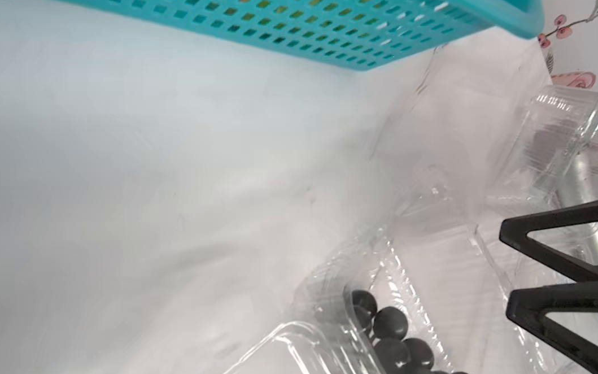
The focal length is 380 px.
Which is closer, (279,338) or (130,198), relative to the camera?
(130,198)

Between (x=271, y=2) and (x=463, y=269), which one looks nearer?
(x=271, y=2)

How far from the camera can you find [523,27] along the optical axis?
234mm

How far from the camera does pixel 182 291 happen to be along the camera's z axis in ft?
0.558

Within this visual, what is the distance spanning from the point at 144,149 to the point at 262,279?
0.285 ft

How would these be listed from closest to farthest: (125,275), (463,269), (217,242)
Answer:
(125,275), (217,242), (463,269)

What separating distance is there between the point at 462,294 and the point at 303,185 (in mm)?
173

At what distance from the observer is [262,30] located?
0.723 ft

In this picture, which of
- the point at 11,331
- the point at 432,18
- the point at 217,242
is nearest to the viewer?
the point at 11,331

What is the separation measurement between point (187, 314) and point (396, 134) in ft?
0.725

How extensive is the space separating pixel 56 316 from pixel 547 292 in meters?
0.209

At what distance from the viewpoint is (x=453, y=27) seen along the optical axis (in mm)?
247

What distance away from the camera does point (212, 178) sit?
0.651 ft

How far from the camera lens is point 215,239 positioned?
190 millimetres

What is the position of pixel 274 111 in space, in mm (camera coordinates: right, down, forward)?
(-17, -43, 243)

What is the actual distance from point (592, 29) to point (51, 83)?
724 millimetres

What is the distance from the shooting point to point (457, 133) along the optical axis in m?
0.390

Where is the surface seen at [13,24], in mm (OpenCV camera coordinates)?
(-124, -66, 155)

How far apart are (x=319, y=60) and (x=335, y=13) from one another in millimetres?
62

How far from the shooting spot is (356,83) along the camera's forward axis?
0.306 m

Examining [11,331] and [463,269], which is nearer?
[11,331]

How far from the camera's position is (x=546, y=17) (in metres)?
0.671

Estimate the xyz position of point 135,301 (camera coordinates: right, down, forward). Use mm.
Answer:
(-72, 47, 155)
